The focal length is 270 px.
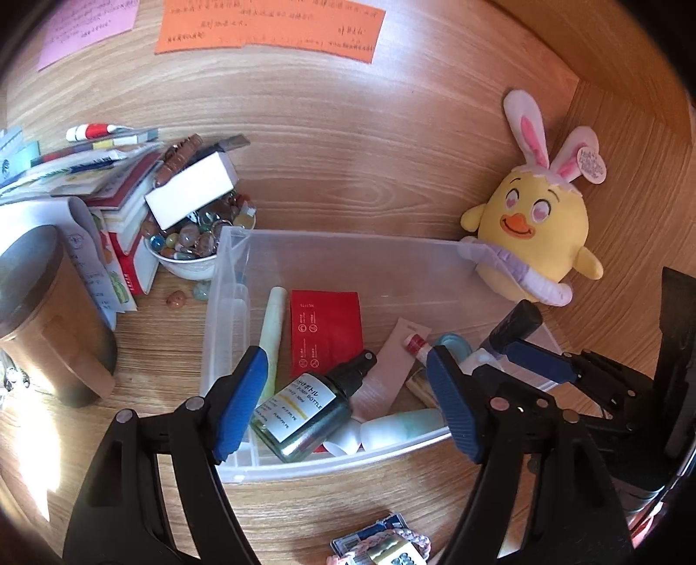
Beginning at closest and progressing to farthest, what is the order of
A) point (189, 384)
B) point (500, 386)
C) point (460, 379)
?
1. point (460, 379)
2. point (500, 386)
3. point (189, 384)

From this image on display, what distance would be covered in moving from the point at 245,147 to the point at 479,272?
278 mm

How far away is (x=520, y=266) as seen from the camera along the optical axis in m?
0.24

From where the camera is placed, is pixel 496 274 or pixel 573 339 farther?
pixel 573 339

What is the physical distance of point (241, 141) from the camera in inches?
8.01

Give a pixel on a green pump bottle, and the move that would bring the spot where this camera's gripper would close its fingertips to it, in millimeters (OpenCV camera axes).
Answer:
[305,411], offset (-23, 35, 0)

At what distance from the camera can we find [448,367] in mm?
96

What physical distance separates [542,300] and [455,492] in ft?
0.70

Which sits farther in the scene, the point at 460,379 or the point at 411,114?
the point at 411,114

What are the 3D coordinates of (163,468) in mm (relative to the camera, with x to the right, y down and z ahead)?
(-125, 126, 114)

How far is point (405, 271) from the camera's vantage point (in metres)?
0.25

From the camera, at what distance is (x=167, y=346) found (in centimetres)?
18.0

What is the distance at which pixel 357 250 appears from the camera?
8.62 inches

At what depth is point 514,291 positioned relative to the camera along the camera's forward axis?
0.752 ft

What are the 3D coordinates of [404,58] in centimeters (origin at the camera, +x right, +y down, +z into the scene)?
(5.6, -22.4, 19.4)

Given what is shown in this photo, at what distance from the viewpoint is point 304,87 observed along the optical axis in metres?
0.20

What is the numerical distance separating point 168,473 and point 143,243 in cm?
18.8

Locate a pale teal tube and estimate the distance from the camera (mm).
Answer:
(405, 426), 145 mm

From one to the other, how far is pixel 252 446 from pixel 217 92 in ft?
0.96
